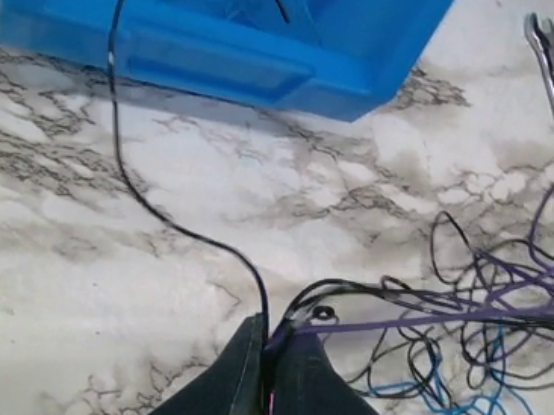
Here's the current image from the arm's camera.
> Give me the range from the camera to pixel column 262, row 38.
23.3 centimeters
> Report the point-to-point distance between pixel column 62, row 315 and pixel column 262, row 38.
13.1 centimeters
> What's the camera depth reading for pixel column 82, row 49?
22.0 centimeters
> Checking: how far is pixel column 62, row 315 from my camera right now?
23.0 centimeters
